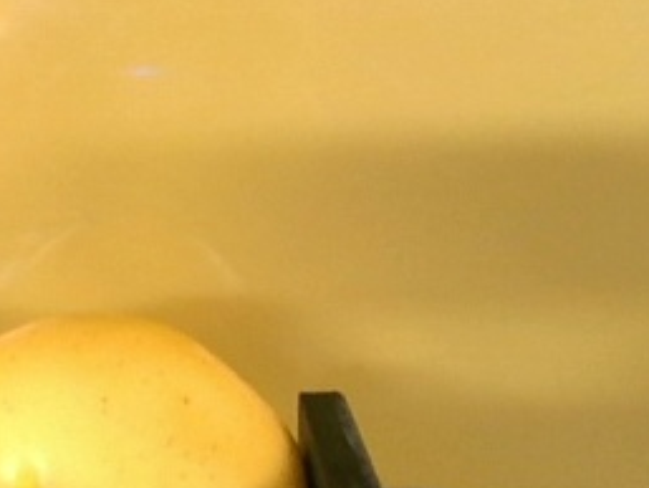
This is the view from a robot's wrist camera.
What's the distance to the potato at (112, 469) from the camera position? Report lengths in mm. Answer: 131 mm
What's the distance to the point at (61, 59) from the camera position? Report lengths in mm. Answer: 169 mm
What's the distance to the point at (6, 279) from the camera position? Report lengths in mm. Answer: 176 mm
